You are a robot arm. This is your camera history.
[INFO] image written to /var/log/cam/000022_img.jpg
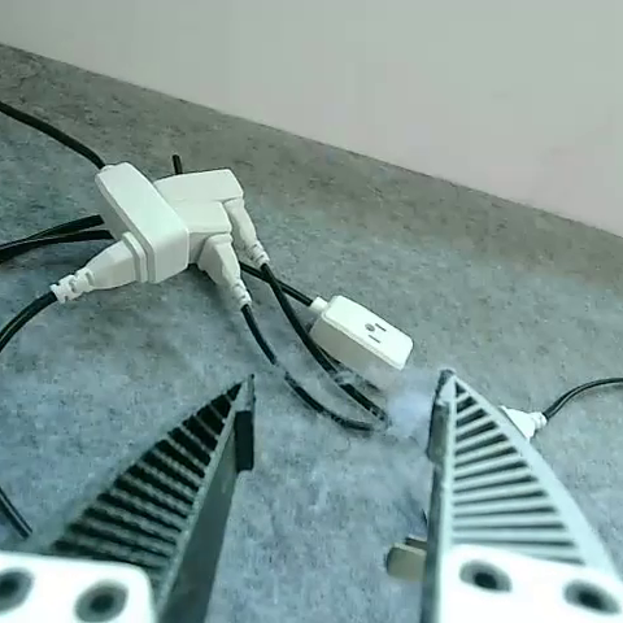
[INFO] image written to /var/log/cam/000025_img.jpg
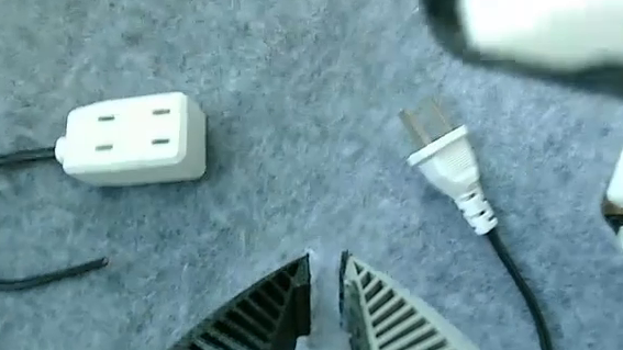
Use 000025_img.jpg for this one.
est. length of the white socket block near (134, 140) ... 5.6 cm.
